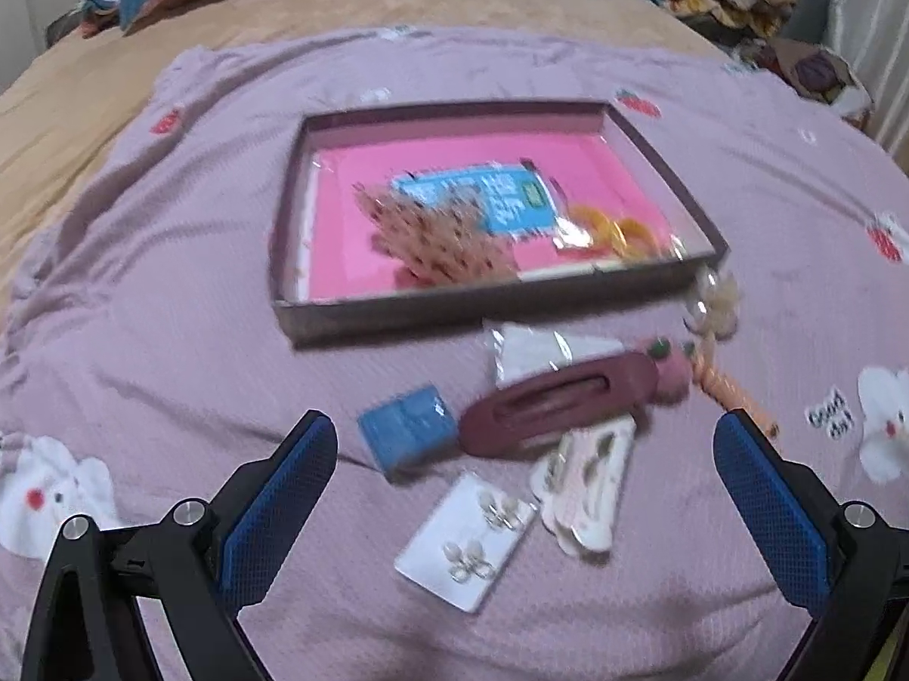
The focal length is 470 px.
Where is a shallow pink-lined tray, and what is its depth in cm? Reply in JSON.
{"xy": [332, 283], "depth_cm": 29.0}
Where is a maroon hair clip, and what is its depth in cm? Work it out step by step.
Pixel: (588, 392)
Opposite edges: (547, 372), (567, 430)
Size in the image = sqrt((567 - 547)^2 + (430 - 372)^2) = 61 px
Actual size: about 3.1 cm
Depth = focal length * actual size / size in the image = 470 * 3.1 / 61 = 23.9 cm
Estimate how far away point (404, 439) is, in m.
0.207
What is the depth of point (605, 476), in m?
0.206
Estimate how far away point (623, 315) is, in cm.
30.0
